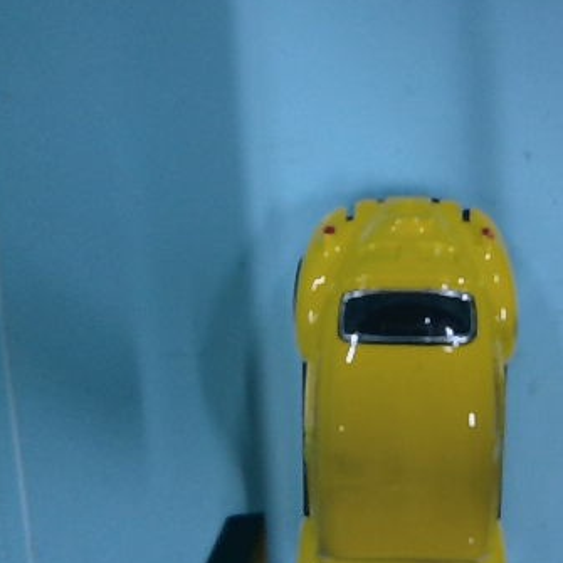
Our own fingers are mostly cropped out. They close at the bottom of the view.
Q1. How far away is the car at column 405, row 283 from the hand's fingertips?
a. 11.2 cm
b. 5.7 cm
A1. b

